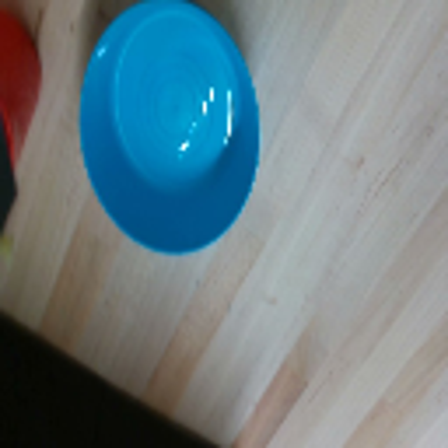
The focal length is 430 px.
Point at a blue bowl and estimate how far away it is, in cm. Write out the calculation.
Position in the image: (169, 124)
Endpoints: (82, 127), (257, 127)
Size in pixels = 257 - 82 = 175 px
Actual size ≈ 12.9 cm
Distance = focal length * actual size / size in pixels = 430 * 12.9 / 175 = 31.7 cm
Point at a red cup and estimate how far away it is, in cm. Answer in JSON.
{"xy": [15, 71], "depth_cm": 30.1}
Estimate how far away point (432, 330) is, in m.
0.389
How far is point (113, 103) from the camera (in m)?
0.333
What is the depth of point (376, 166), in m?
0.340
